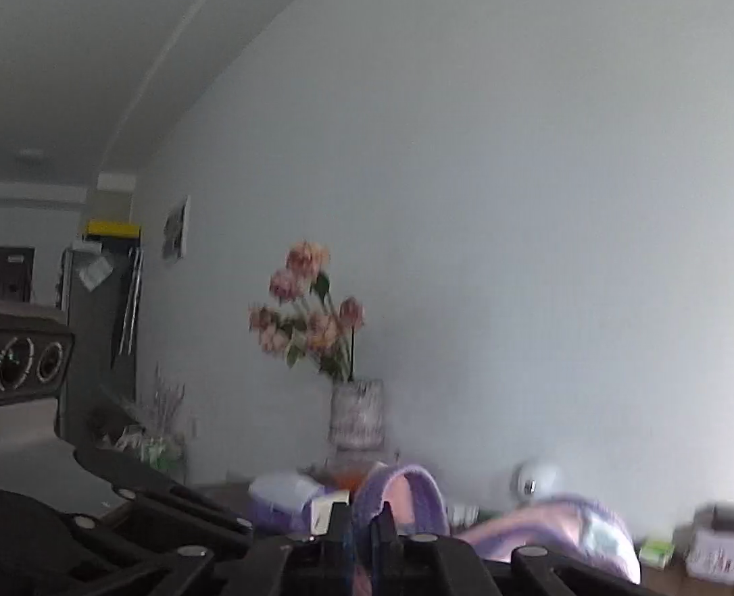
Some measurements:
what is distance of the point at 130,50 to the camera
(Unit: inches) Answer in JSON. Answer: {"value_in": 83.7}
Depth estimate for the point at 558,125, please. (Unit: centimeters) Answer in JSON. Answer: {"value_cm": 90.7}
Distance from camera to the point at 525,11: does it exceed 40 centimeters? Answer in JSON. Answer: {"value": true}
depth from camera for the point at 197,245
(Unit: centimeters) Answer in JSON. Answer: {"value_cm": 224.1}
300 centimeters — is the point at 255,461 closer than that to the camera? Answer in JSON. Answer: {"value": true}
